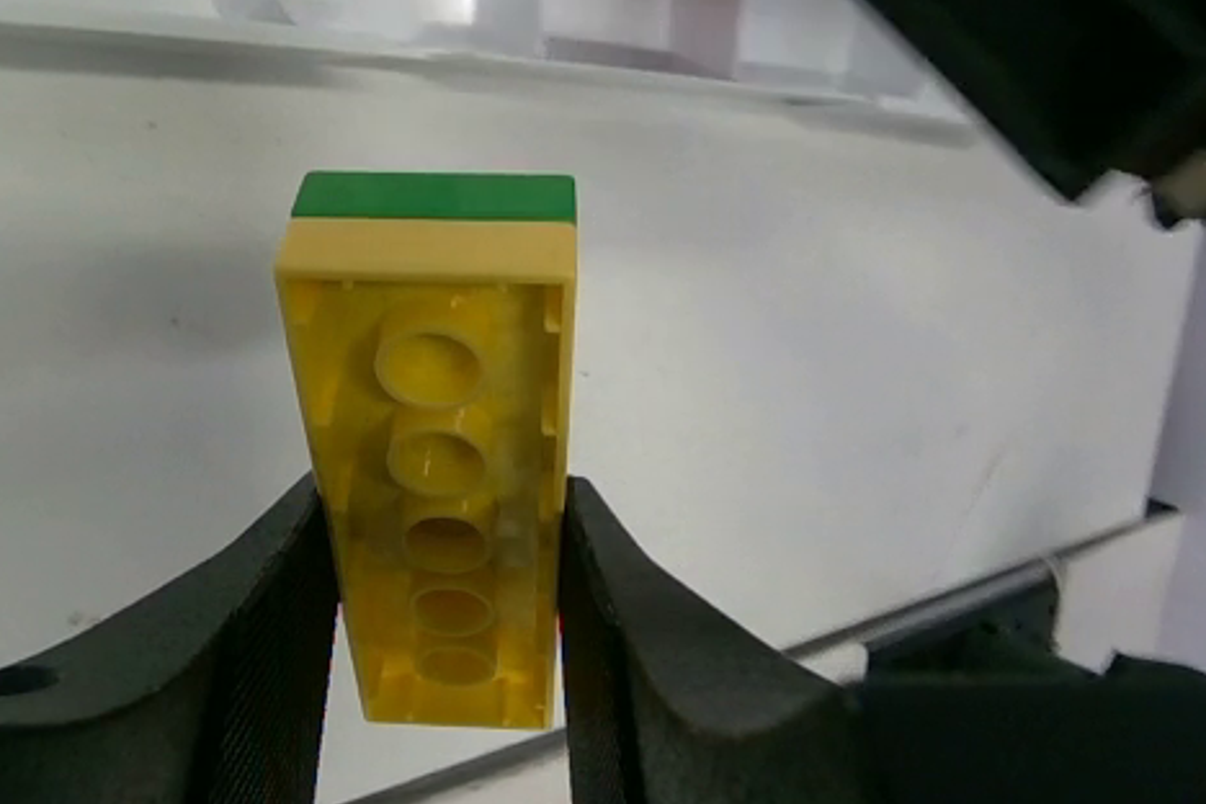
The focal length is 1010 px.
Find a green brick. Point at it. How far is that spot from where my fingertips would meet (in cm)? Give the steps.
Where the fingertips would meet: at (448, 487), depth ≈ 14.9 cm
Green brick: at (328, 194), depth ≈ 10.6 cm
Forward = object depth − fingertip depth = 10.6 − 14.9 = -4.3 cm
Right of the fingertips ≈ -1.1 cm
Down from the fingertips ≈ -3.6 cm
Straight-line distance = √(forward² + right² + down²) = √((-4.3)² + (-1.1)² + (-3.6)²) = 5.7 cm
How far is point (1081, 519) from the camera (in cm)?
63.4
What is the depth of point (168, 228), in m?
0.257
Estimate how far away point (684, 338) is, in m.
0.380
